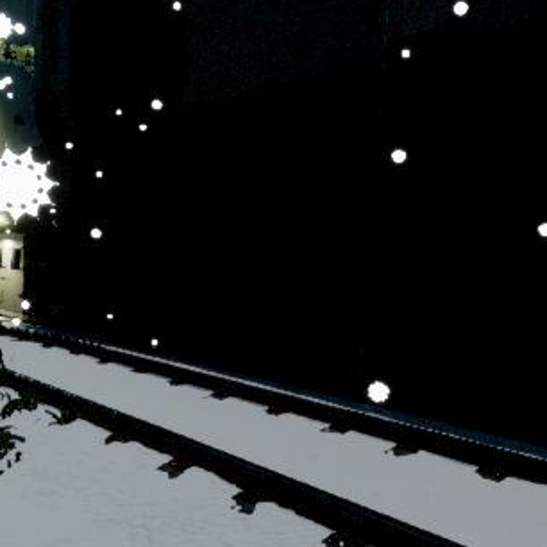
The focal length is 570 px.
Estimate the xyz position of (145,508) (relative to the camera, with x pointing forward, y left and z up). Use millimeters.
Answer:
(3875, 892, -1660)

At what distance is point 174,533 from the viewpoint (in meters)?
3.53

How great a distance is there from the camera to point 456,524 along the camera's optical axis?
12.2 feet

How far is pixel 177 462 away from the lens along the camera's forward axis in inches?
178

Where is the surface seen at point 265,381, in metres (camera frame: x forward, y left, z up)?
(9.32, 0.13, -1.84)

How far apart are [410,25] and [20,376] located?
22.0 ft

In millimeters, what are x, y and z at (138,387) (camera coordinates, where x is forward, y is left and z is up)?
(7561, 1805, -1561)

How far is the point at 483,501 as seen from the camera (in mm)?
4234

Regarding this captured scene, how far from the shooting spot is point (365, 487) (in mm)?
4407

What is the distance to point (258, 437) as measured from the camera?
18.5ft

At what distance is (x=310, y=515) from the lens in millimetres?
3669

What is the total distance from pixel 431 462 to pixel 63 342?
24.0ft

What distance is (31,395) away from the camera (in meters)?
6.02

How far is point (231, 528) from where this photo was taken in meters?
3.56
